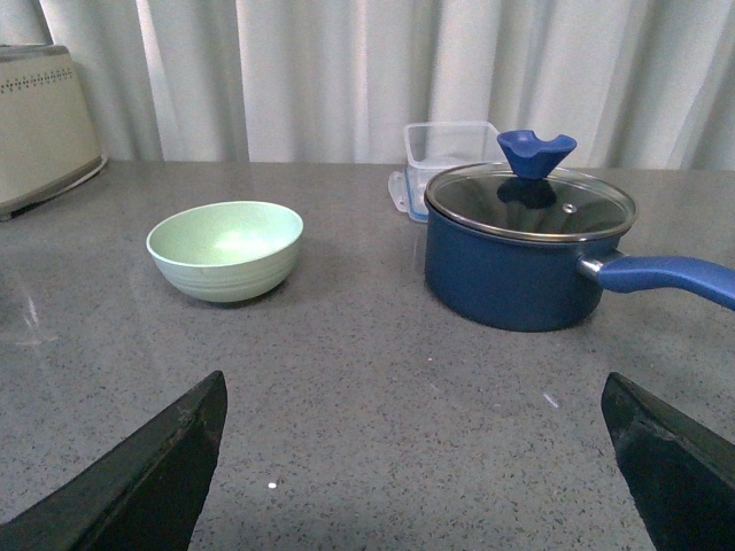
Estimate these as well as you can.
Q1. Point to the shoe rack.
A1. I can't answer that: there isn't a shoe rack in the photo.

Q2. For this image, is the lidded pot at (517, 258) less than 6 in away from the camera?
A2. no

